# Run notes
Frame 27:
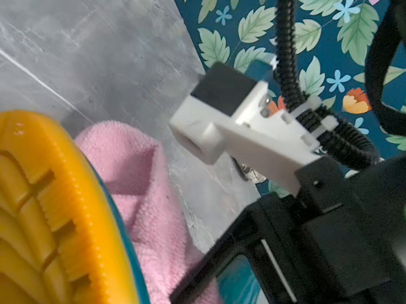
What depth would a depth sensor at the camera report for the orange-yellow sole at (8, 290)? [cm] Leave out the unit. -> 8.8
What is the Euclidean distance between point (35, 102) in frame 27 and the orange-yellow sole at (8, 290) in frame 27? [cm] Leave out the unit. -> 14.5
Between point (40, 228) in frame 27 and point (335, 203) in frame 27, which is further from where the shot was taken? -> point (335, 203) in frame 27
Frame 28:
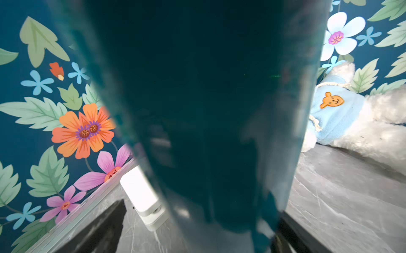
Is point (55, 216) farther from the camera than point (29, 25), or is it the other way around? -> point (55, 216)
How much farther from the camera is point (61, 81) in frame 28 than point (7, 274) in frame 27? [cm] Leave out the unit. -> 12.3
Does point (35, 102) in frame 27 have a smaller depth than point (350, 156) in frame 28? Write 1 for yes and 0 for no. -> 1
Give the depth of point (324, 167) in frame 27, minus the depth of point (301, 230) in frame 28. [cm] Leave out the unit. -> 9.9
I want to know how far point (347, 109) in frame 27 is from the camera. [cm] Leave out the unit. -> 59.1
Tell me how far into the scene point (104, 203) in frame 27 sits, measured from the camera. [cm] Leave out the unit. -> 8.8
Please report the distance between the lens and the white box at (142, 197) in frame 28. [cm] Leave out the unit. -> 18.5
